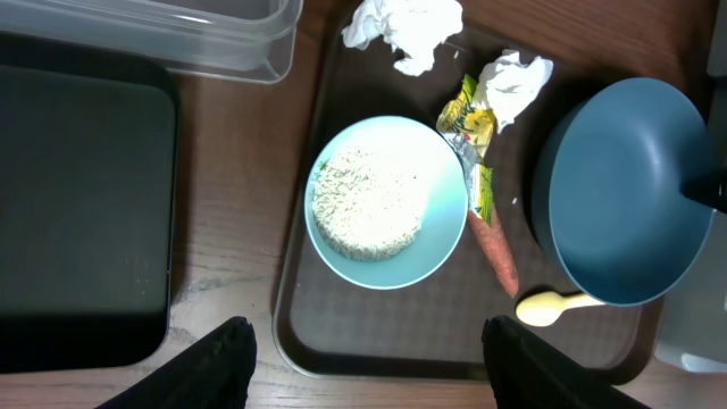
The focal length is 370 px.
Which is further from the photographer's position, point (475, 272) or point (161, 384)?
point (475, 272)

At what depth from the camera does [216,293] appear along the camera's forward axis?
271 mm

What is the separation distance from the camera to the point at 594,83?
1.171 feet

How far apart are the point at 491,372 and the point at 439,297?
0.244 m

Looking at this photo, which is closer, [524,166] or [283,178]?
[283,178]

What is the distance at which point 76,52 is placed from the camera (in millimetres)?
217

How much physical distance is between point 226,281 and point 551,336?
12.30 inches

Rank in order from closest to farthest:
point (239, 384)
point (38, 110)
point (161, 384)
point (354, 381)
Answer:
point (161, 384) → point (239, 384) → point (38, 110) → point (354, 381)

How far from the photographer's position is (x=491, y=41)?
12.44 inches

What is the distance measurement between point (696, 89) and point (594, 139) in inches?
6.22

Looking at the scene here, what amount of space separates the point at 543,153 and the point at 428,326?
0.187 metres

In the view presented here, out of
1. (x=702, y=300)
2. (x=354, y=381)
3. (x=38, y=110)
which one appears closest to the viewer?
(x=38, y=110)

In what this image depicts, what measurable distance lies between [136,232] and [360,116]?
0.181m

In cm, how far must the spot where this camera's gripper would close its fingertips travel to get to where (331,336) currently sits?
21.8

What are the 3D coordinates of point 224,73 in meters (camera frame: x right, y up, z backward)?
(-0.100, 0.094, -0.260)

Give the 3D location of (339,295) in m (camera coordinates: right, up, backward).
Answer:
(-0.022, -0.073, -0.298)

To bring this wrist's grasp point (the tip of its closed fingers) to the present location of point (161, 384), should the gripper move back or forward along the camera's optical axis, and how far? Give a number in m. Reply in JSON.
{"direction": "back", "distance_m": 0.032}

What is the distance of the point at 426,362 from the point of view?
325 millimetres

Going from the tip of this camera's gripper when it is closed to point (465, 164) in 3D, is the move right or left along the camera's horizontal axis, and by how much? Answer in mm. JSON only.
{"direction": "right", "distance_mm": 73}

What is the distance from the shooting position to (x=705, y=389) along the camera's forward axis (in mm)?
443

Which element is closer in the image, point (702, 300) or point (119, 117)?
point (119, 117)

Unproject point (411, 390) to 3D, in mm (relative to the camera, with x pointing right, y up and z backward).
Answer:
(41, -163, -325)

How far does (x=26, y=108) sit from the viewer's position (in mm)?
228

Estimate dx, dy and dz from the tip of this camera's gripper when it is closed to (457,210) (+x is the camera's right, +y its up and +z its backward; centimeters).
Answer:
(6.8, 3.0, -17.6)

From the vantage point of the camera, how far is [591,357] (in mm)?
384

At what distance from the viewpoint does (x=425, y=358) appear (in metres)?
0.326

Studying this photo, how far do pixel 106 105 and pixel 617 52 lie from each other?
45.0cm
